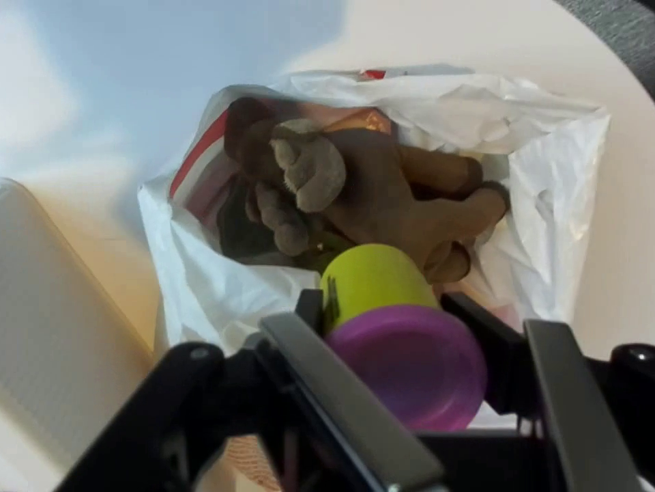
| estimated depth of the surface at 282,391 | 10.4 cm |
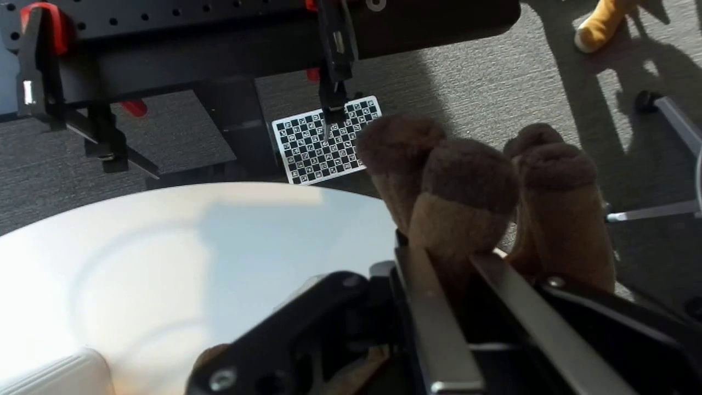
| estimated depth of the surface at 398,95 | 122.0 cm |
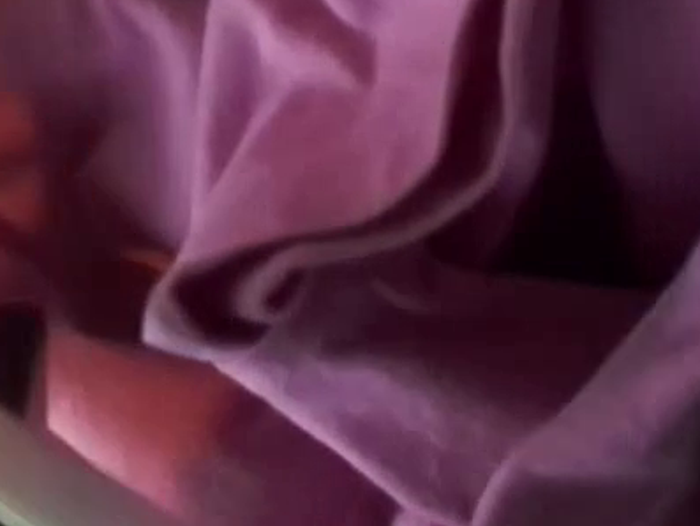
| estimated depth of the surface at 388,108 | 14.8 cm |
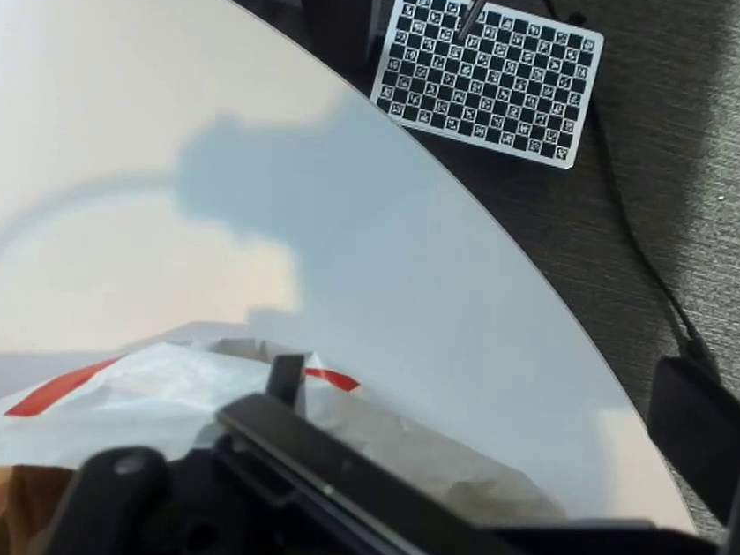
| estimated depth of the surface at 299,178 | 26.5 cm |
